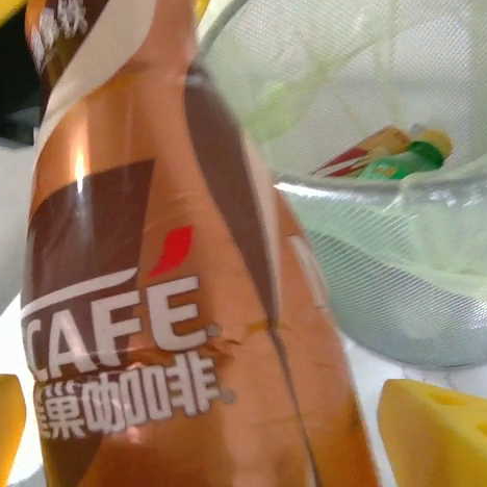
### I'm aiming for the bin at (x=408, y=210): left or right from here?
Right.

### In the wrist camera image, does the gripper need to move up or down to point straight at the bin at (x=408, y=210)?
Up.

